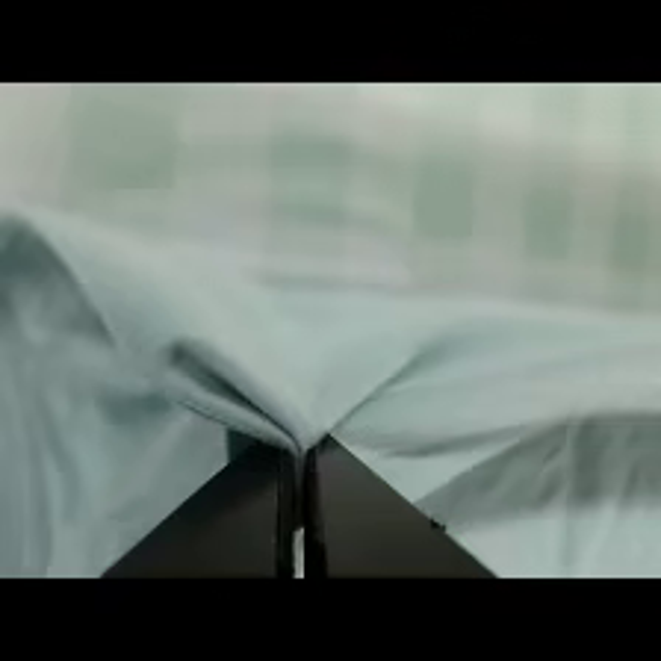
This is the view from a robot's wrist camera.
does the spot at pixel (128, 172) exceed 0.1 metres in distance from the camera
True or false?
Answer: true
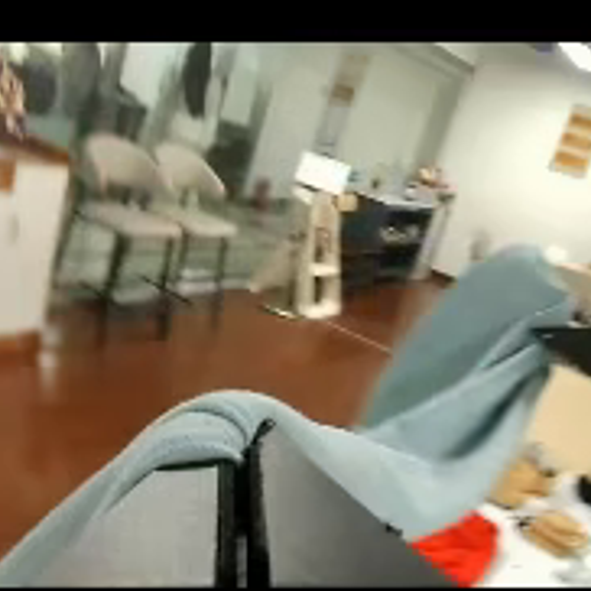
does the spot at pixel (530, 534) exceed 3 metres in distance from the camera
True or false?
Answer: false
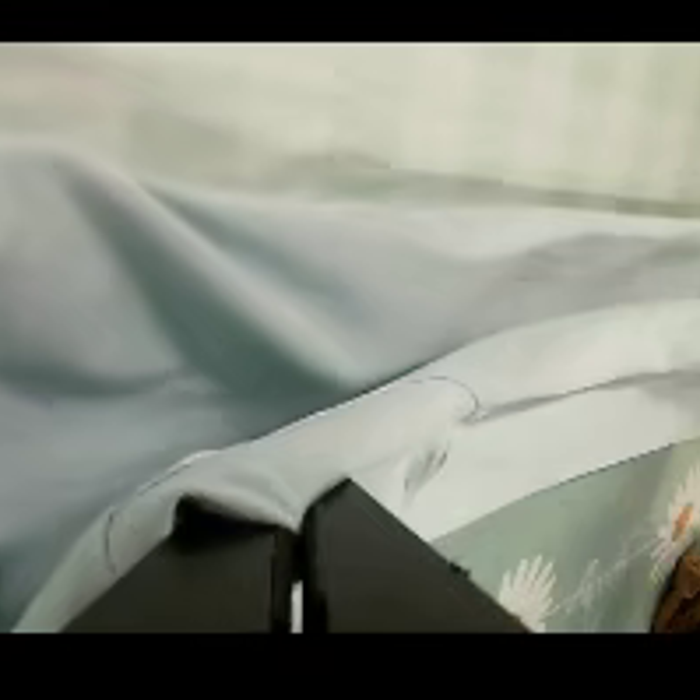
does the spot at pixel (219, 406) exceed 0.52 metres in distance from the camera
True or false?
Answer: false
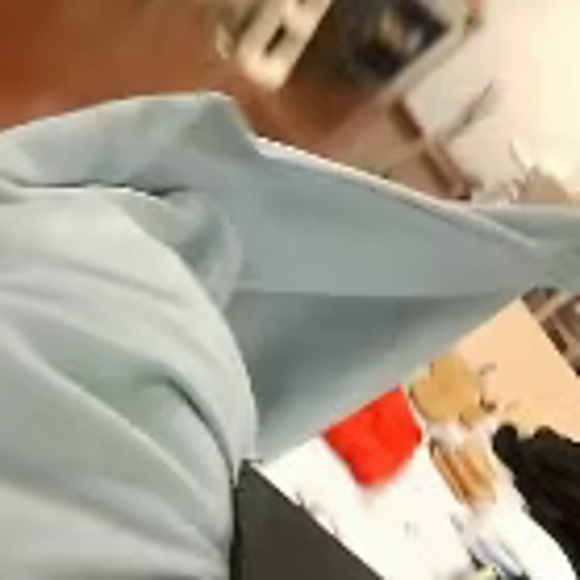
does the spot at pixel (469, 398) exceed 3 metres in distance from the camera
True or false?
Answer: false
